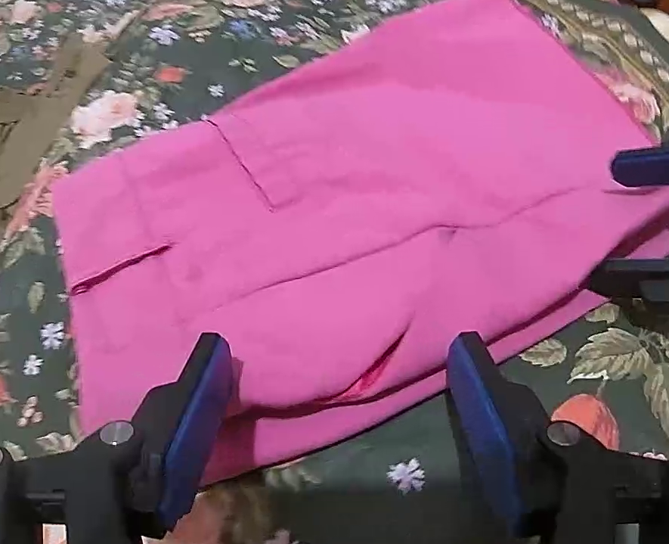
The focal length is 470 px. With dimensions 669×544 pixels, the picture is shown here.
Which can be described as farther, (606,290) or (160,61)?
(160,61)

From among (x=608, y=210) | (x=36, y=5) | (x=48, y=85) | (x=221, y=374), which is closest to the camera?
(x=221, y=374)

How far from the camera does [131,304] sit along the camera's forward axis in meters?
0.164

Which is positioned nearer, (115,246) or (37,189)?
(115,246)

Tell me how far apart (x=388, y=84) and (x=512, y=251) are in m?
0.164

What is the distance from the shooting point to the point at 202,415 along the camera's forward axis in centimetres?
9.6

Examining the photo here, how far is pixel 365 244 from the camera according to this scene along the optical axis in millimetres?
167

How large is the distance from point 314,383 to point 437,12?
0.979 feet

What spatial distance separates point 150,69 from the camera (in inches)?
11.79

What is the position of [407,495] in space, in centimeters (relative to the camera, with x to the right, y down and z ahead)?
(2.0, 6.3, 11.8)

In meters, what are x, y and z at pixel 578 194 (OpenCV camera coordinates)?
(0.105, -0.031, 0.178)

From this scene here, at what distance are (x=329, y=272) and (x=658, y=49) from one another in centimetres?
31.8

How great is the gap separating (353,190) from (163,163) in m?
0.098

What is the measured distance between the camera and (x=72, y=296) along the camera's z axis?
17.0cm

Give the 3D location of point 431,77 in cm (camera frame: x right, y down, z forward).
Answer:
(6.2, -12.3, 27.4)

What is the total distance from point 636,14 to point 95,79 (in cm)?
43.3

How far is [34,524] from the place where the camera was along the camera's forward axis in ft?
0.205

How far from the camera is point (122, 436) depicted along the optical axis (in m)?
0.078

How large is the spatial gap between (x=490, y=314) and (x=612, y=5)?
33.4 cm

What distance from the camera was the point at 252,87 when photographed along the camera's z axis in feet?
0.990

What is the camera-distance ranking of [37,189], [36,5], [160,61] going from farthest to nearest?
[36,5] → [160,61] → [37,189]

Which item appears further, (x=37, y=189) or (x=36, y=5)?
(x=36, y=5)

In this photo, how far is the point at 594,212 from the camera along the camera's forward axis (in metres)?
0.166
